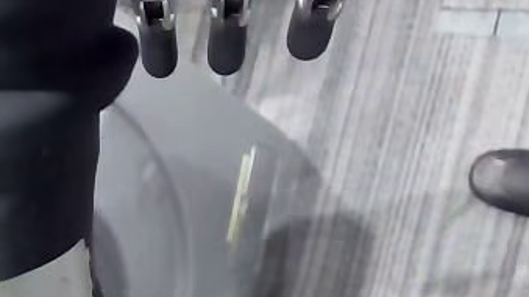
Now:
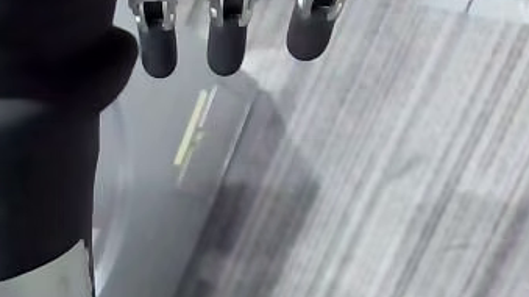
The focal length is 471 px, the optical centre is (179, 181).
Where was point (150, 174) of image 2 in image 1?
[208, 260]
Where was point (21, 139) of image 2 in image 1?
on the gripper
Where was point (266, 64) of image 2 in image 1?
[286, 111]
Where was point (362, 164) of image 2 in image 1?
[417, 206]
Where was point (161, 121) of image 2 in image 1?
[212, 199]
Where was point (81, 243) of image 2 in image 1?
on the gripper
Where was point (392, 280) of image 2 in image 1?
out of view
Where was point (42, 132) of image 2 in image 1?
on the gripper
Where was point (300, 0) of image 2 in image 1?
on the gripper
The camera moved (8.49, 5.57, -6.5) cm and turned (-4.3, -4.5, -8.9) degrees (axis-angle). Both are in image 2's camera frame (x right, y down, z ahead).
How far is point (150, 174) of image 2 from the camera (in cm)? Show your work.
In image 1: (208, 260)
Lens distortion: small
Without the rotation = (208, 260) rotated by (4.3, 4.5, 8.9) degrees = (235, 231)
Parallax in x = 235 - 150 = 85 px
Pixels from centre = 235 - 179 = 56 px
Depth = (focal length * move right - pixels from centre * move ahead) / parallax = (471 * 8.49 - 56 * (-6.5)) / 85 = (3998.79 - (-364)) / 85 = 4362.79 / 85 = 51.3 cm
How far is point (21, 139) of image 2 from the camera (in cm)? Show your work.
In image 1: it moves with the camera, so can't triangulate
Depth by eye ≈ 5.6 cm
